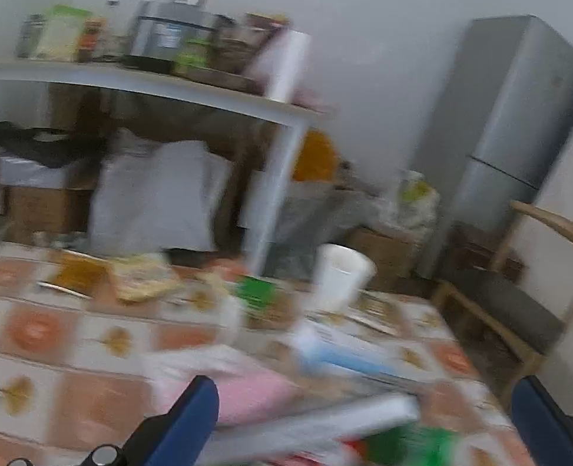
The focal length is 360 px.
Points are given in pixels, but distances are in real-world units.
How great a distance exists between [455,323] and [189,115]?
5.081 ft

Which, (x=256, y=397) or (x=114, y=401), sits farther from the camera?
(x=114, y=401)

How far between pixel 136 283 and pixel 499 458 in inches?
19.15

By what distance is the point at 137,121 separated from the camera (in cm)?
165.5

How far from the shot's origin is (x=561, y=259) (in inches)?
50.05

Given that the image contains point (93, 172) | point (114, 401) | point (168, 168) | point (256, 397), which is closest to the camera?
point (256, 397)

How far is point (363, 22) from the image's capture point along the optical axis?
178.4cm

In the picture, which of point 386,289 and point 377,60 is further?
point 377,60

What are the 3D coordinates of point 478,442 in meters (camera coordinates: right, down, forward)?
(0.216, 0.242, 0.324)

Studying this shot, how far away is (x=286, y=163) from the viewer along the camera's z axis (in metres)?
0.89

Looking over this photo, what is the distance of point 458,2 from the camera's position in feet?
5.64

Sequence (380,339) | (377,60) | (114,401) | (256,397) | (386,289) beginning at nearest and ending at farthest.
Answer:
(256,397) → (114,401) → (380,339) → (386,289) → (377,60)

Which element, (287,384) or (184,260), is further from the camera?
(184,260)

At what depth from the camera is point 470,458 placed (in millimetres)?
300

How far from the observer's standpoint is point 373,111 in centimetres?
201.0

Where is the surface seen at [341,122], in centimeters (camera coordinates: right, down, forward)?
(30.0, -64.5, 202.6)

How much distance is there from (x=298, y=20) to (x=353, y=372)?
6.412 ft

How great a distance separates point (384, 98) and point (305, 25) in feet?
2.10

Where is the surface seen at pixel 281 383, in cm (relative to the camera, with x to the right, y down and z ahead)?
(-0.6, 10.5, 24.1)

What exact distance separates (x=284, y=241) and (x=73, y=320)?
1.16m

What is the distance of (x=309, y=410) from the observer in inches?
9.26

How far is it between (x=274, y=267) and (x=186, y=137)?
2.743ft

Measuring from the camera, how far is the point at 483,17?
1.75 m
